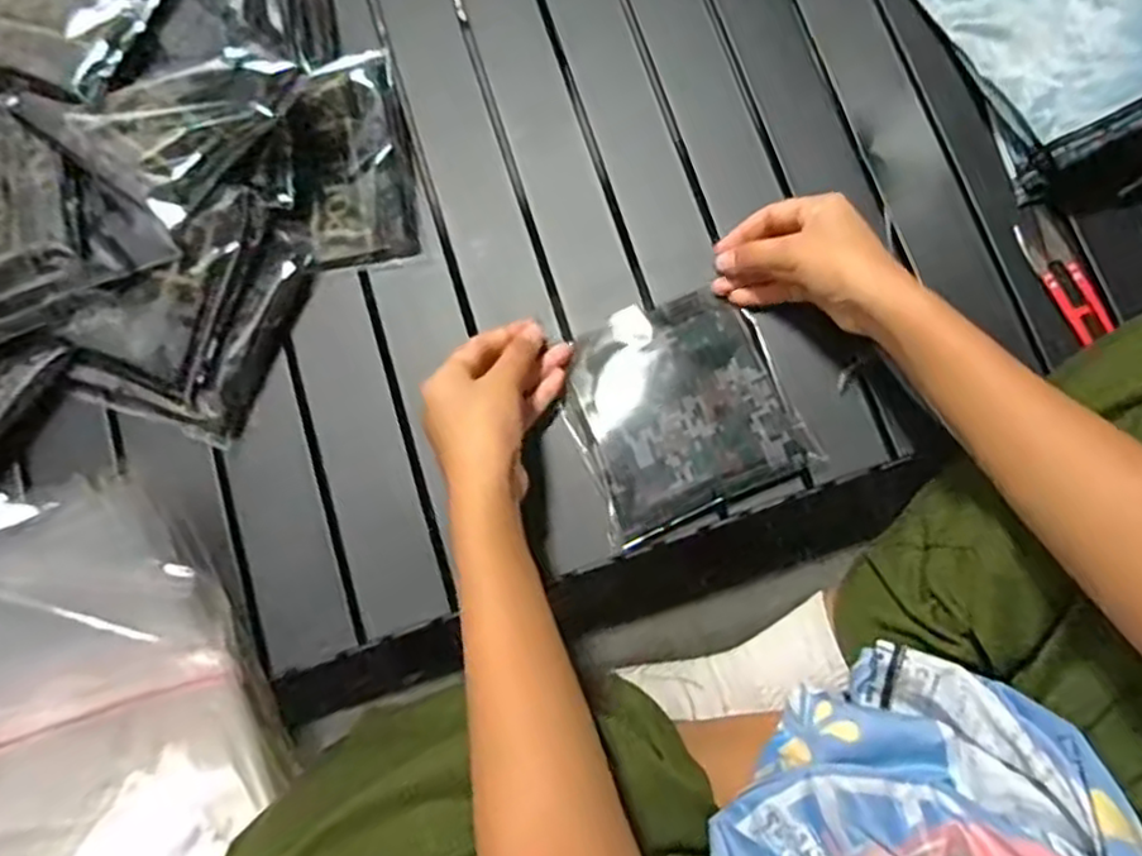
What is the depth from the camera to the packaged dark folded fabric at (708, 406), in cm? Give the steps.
Opposite edges: (578, 448), (773, 368)
Actual span across the line of sight: about 13.4 cm
Span in pixels = sqrt((773 - 578)^2 + (448 - 368)^2) = 211 px
Focal length: about 810 px
Depth = focal length * actual span / span in pixels = 810 * 13.4 / 211 = 51.4 cm
